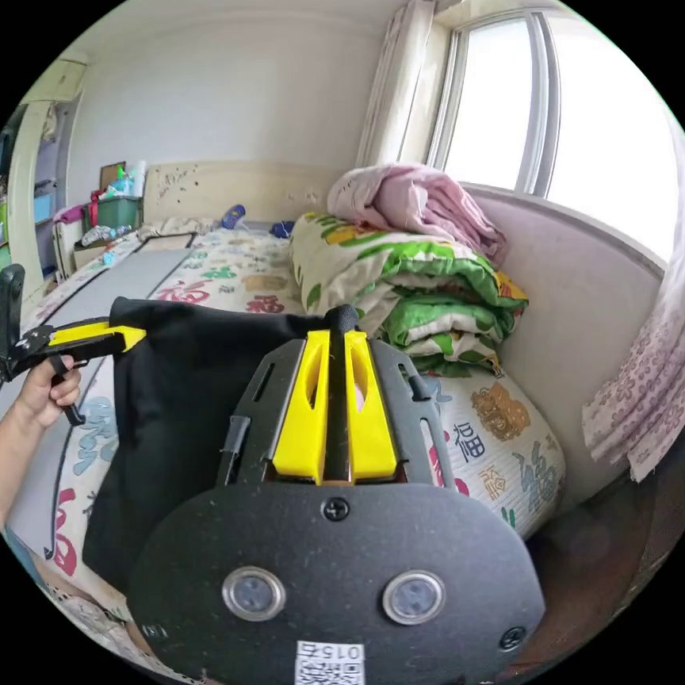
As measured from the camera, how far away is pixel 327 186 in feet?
4.98

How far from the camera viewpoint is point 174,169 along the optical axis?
3.698 ft

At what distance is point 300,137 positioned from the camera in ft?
4.25

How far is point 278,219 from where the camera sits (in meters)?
1.54

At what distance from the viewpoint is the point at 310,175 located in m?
1.46

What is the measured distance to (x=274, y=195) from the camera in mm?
1458

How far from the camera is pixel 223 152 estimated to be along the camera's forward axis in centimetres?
119.4

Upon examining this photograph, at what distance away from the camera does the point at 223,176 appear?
1.28m
